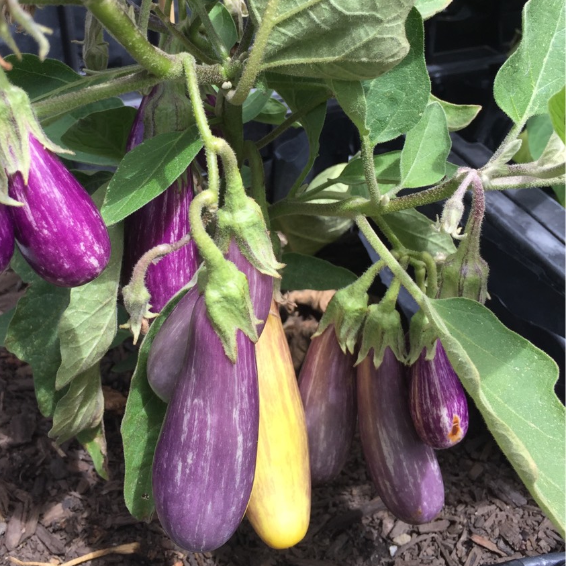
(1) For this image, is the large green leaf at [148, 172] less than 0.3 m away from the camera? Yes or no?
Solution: No.
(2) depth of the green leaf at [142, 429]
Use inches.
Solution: 18.0 in.
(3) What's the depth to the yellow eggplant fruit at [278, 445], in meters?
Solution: 0.472 m.
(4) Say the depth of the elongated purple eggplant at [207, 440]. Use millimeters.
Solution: 402 mm.
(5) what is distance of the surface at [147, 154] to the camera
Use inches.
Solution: 17.6 in.
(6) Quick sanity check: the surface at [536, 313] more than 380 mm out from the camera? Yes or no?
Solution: Yes.
